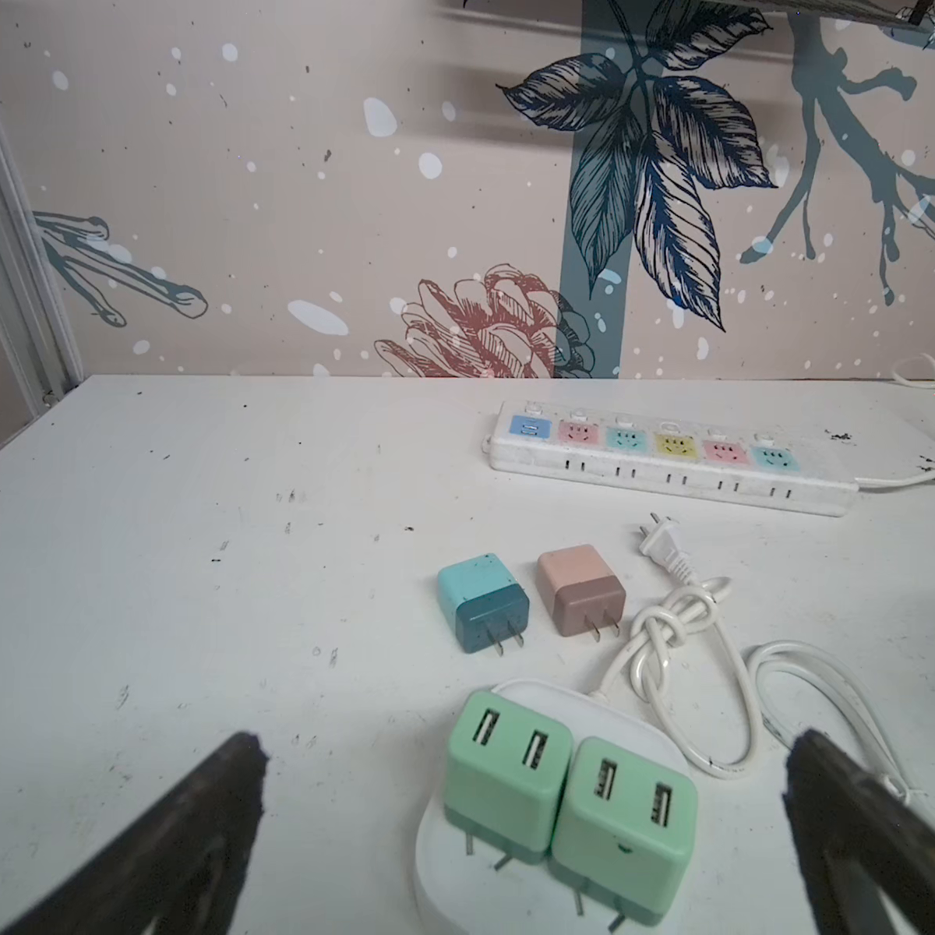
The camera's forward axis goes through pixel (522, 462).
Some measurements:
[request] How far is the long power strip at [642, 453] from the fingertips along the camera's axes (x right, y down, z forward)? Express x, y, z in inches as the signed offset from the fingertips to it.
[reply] (4.0, -2.1, 13.6)
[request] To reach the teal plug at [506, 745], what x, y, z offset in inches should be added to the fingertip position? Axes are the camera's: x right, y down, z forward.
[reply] (-0.2, 1.6, 3.2)
